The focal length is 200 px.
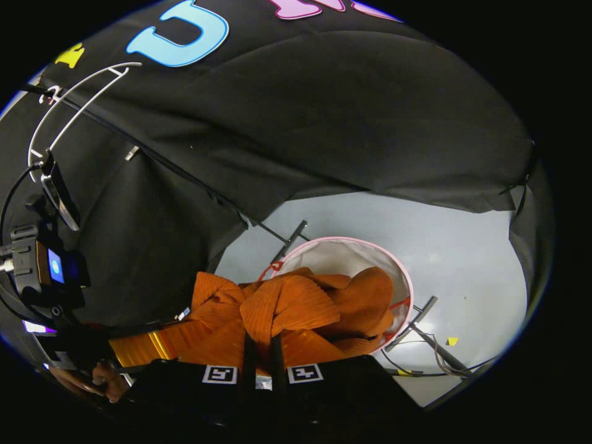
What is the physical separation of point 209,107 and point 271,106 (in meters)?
0.208

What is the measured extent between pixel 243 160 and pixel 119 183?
570mm

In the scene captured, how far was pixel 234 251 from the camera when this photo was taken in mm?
1330

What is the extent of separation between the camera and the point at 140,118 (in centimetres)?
49.3

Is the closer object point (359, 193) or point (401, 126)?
point (401, 126)

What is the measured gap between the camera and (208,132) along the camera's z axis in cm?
63.0

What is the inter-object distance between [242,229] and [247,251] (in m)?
0.217

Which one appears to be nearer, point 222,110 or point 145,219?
point 222,110

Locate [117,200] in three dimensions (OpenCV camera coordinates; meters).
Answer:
(-0.746, -0.113, 0.575)

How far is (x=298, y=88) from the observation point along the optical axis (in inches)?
15.77

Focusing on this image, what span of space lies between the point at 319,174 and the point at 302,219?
39.4 centimetres

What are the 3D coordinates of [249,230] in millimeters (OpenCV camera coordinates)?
(-324, 66, 1350)

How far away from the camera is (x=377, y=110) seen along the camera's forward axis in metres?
0.415

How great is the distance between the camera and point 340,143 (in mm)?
586

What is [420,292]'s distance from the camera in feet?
2.010

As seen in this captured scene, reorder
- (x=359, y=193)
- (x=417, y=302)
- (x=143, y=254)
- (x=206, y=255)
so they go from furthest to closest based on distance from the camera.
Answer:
(x=206, y=255) > (x=359, y=193) > (x=143, y=254) > (x=417, y=302)

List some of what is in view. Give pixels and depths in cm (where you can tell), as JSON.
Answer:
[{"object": "sweater", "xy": [288, 302]}, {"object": "hamper", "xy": [344, 246], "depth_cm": 52.7}, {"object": "grey floor", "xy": [467, 258]}, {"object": "white hanger", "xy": [66, 105]}]

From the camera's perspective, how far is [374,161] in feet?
2.061
